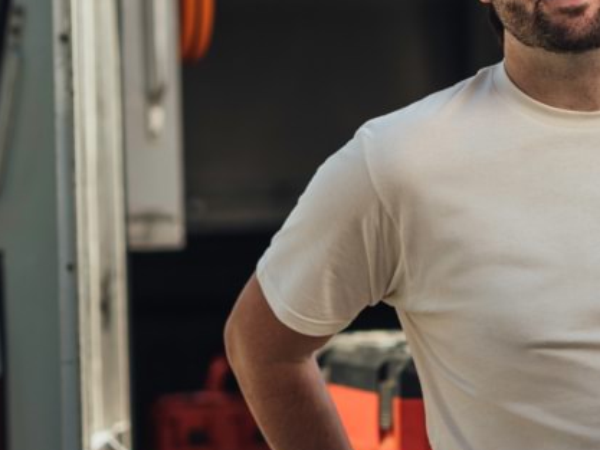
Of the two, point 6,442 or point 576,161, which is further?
point 6,442

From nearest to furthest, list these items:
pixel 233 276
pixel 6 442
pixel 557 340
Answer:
pixel 557 340, pixel 6 442, pixel 233 276

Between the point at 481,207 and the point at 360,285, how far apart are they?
8.6 inches

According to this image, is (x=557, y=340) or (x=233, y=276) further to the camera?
(x=233, y=276)

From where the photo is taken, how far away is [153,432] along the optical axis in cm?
454

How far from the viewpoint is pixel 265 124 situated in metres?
6.32

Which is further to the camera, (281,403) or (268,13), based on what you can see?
(268,13)

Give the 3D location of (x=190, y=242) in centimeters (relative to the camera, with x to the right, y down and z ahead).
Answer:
(-34, 5, 589)

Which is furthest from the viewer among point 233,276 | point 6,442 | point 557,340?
point 233,276

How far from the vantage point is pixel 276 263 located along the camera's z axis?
8.13 feet

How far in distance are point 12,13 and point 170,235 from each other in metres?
0.53

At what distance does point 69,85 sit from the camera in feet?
9.90

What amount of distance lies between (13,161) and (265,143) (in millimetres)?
2829

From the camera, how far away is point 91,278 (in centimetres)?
335

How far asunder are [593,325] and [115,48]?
1636 mm

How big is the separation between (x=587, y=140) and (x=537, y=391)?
311 millimetres

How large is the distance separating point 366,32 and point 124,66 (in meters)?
2.85

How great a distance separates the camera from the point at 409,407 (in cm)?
342

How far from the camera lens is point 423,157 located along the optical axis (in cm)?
238

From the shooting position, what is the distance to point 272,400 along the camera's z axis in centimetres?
256

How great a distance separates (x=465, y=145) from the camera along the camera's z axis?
7.76 feet

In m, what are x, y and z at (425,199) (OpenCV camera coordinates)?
(0.15, -0.03, 2.36)

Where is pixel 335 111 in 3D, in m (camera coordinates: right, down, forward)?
(0.12, -0.38, 6.40)
